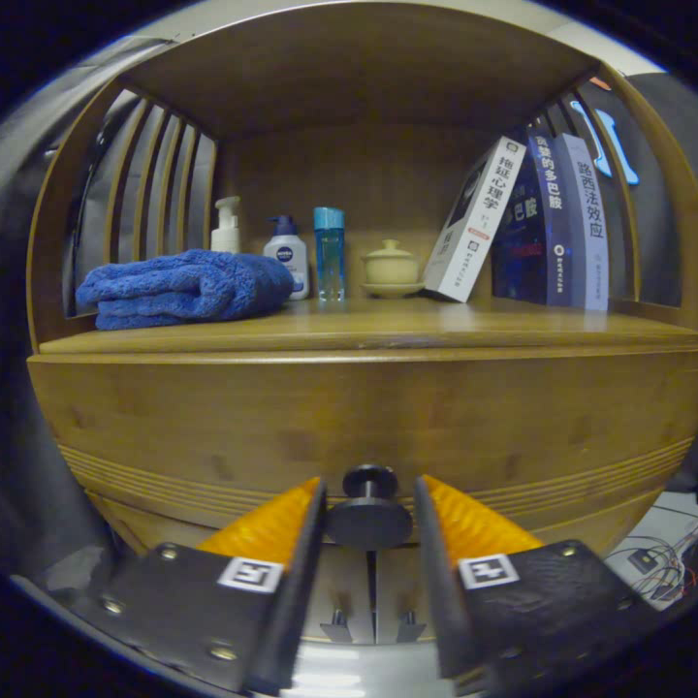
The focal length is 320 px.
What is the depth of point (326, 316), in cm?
21.7
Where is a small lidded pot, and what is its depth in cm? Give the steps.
Location: (390, 268)
Opposite edges: (366, 271), (420, 265)
Apparent size = √((420 - 366)² + (271 - 265)²) = 54 px
Actual size ≈ 6.8 cm
Depth = focal length · actual size / apparent size = 320 · 6.8 / 54 = 40.3 cm
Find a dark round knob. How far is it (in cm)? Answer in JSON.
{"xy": [368, 506], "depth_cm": 11.0}
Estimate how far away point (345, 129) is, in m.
0.397
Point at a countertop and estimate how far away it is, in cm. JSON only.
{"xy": [375, 330], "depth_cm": 15.1}
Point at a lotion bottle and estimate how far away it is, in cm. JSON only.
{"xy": [287, 253], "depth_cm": 39.5}
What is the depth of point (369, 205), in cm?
44.2
